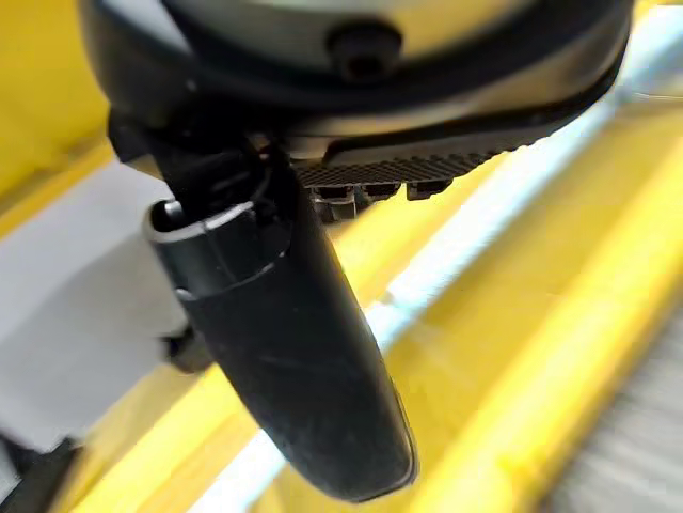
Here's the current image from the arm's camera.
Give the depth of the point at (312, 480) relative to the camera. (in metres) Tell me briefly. It's roughly 0.081m from the lens.
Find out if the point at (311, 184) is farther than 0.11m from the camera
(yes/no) no
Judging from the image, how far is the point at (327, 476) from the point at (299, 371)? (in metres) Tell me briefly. I'd say 0.033m.
